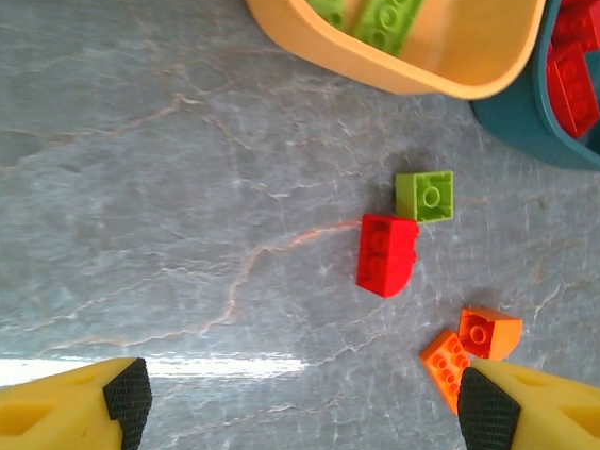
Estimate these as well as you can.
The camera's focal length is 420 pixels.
Operator: How far is pixel (584, 331) from me, looking through this camera? Tell me briefly.
Robot: The depth of pixel (584, 331) is 15.5 inches.
Operator: Looking at this photo, is pixel (322, 150) or pixel (592, 379) farther from where the picture was taken? Answer in a sentence.
Robot: Of the two, pixel (322, 150) and pixel (592, 379), the farther is pixel (592, 379).
Operator: Give me the depth of pixel (66, 7). Tell me briefly.
Robot: The depth of pixel (66, 7) is 7.5 inches.
Operator: Of the two, pixel (1, 50) and pixel (415, 111), which is closest to the camera? Answer in a sentence.
Robot: Checking pixel (1, 50) against pixel (415, 111), the one with less depth is pixel (1, 50).
Operator: depth of pixel (272, 248)
Tell me briefly.
Robot: The picture puts pixel (272, 248) at a depth of 9.8 inches.
Operator: Pixel (66, 7) is how far from pixel (1, 50)? Answer in a sentence.
Robot: The direct distance between pixel (1, 50) and pixel (66, 7) works out to 1.3 inches.
